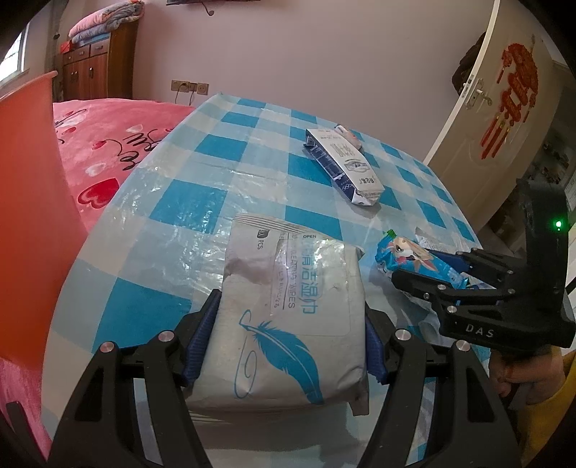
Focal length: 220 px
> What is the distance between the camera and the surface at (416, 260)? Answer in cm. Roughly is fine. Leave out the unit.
16
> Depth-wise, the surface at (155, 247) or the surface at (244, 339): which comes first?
surface at (244, 339)
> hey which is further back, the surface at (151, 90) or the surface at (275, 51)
surface at (151, 90)
